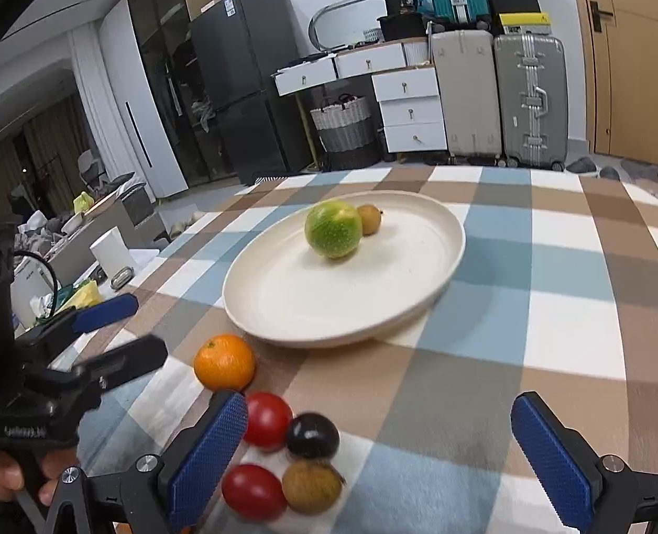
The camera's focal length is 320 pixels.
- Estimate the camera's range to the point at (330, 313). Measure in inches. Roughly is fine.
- 9 inches
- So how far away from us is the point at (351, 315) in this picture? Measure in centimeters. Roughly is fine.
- 22 centimeters
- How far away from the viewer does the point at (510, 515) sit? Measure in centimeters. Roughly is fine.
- 9 centimeters
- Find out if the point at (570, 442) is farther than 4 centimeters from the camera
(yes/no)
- yes
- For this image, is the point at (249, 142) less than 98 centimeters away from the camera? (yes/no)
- no
